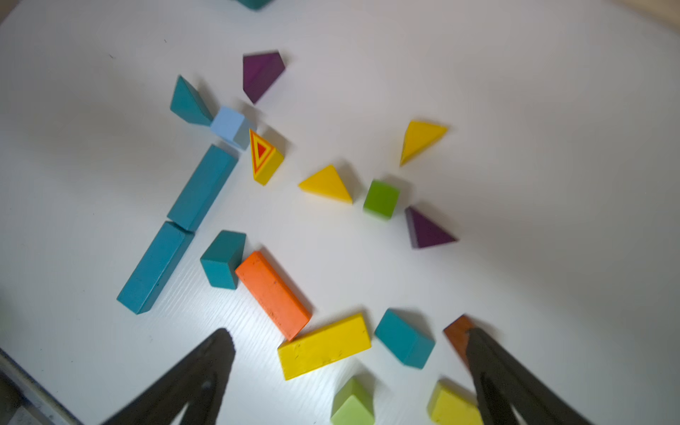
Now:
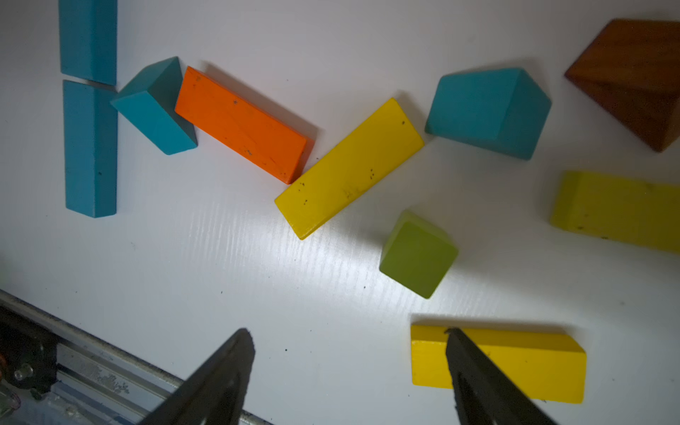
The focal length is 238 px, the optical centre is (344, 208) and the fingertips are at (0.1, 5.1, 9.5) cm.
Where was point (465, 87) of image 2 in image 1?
[395, 324]
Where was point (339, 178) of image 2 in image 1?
[321, 349]
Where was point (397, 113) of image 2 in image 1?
[361, 325]
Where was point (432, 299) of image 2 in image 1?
out of view
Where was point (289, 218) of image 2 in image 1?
[283, 363]
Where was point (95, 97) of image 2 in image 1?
[183, 241]
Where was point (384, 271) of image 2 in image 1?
[332, 421]
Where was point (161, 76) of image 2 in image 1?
[235, 249]
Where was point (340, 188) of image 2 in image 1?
[320, 356]
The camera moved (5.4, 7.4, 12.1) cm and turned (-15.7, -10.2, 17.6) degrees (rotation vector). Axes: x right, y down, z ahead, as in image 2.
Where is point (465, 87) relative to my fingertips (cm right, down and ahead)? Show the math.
Match in image 1: (395, 324)
Lens distortion: small, but non-square pixels can throw off triangulation
Depth: about 12.0 cm
Right of the camera: about 6.0 cm
Down from the camera: about -5.7 cm
Offset = (right, down, depth) - fingertips = (6.0, -5.7, 12.0) - (0.1, 5.1, 9.5) = (5.9, -10.8, 2.5) cm
Between the fingers? no
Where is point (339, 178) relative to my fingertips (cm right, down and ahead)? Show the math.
Match in image 1: (321, 349)
Lens distortion: small, but non-square pixels can throw off triangulation
Depth: about 14.1 cm
Right of the camera = (x - centre x) * depth / focal length = (339 - 344) * 14.1 / 238 = -0.3 cm
Down from the camera = (y - centre y) * depth / focal length = (178 - 208) * 14.1 / 238 = -1.8 cm
Offset = (right, down, depth) - fingertips = (-0.3, -1.8, 14.1) - (0.1, 5.1, 9.5) = (-0.4, -6.9, 4.6) cm
Between the fingers? no
